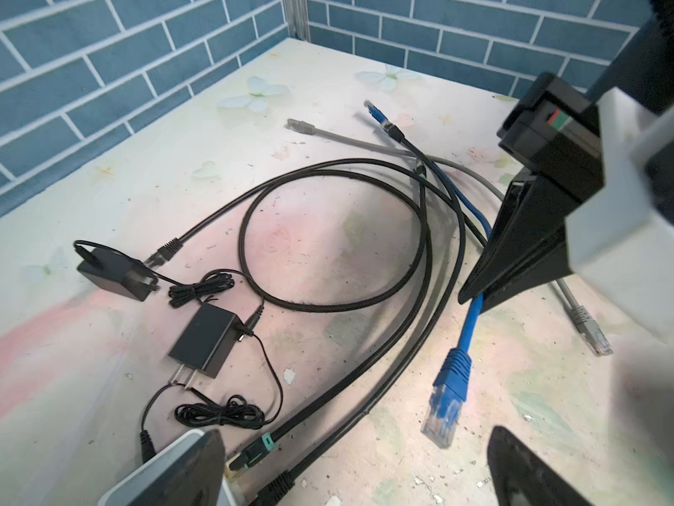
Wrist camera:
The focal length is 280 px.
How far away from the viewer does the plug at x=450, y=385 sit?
~5 in
